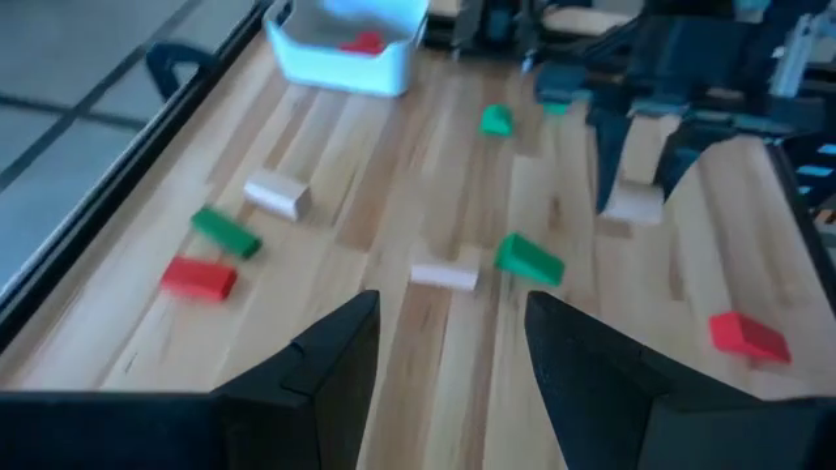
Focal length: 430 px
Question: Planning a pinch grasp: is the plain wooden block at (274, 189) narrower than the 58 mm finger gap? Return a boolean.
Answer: True

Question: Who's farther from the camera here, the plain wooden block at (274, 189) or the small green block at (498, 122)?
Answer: small green block

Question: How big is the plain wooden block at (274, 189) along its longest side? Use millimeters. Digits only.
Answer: 69

